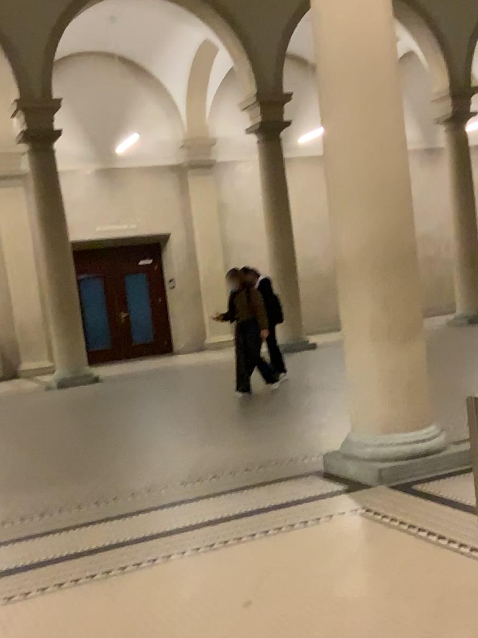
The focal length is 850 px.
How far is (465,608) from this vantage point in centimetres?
329

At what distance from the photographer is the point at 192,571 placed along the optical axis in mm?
4101

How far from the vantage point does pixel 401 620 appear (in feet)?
10.7

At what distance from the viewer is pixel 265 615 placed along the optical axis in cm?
345

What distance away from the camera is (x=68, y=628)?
354cm

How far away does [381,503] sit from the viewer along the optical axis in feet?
16.0
